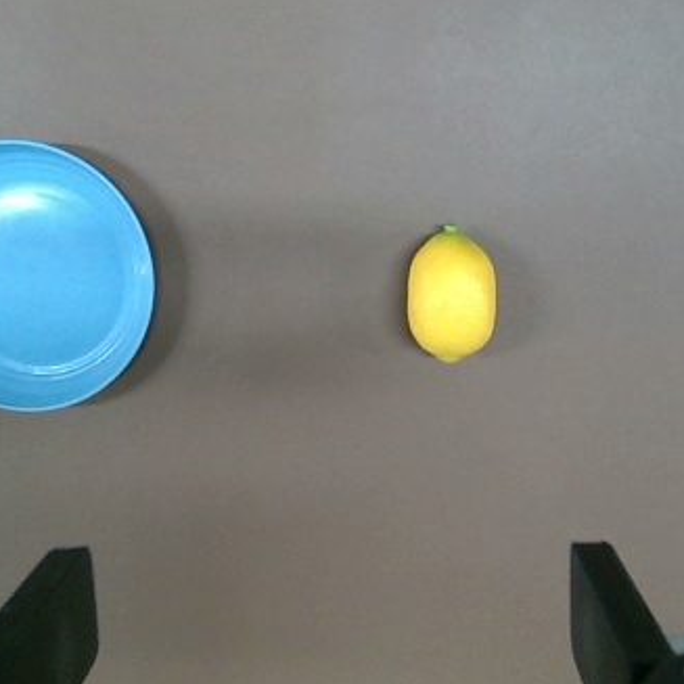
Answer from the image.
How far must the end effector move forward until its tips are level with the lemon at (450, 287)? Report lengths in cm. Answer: 36.2cm
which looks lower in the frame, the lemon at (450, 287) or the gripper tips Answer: the gripper tips
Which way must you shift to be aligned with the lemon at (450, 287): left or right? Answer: right
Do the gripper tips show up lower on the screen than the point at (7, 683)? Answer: no
